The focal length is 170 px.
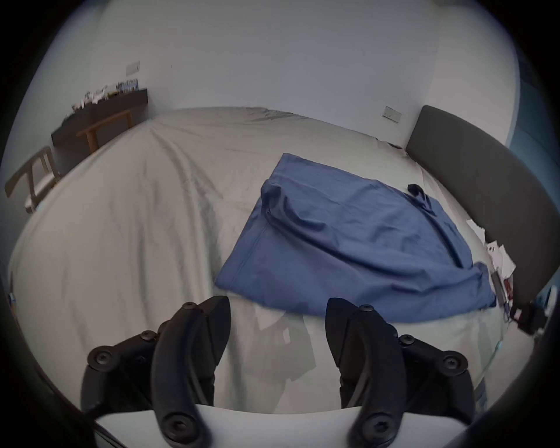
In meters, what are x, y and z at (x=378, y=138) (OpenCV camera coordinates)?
(0.817, -0.722, 1.104)

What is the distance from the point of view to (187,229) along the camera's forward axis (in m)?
0.204

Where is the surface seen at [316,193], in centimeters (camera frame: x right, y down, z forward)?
(7.1, -6.2, 32.0)

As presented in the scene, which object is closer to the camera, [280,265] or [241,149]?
[280,265]

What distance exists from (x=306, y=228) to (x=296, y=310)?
10.9 centimetres

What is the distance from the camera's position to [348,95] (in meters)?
0.896

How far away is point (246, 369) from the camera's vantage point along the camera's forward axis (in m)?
0.110

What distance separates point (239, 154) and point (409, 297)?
1.514 ft

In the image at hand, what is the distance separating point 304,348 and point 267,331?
0.040 metres

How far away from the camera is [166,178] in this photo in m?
0.280

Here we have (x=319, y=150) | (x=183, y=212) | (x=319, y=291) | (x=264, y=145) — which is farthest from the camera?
(x=319, y=150)

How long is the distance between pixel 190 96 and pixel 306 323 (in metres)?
1.470

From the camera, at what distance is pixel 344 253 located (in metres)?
0.208

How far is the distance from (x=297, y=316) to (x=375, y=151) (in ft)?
2.936

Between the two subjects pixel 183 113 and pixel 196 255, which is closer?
pixel 196 255

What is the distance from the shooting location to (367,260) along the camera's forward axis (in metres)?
0.202

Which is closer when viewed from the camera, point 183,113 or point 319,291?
point 319,291

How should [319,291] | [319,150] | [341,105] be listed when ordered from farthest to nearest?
[341,105]
[319,150]
[319,291]

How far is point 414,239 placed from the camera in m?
0.278

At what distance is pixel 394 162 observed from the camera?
0.685 m

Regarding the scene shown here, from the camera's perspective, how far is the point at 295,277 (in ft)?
0.604

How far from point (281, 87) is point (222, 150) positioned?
90.3cm

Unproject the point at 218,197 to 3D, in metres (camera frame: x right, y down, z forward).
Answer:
(-0.103, -0.045, 0.262)
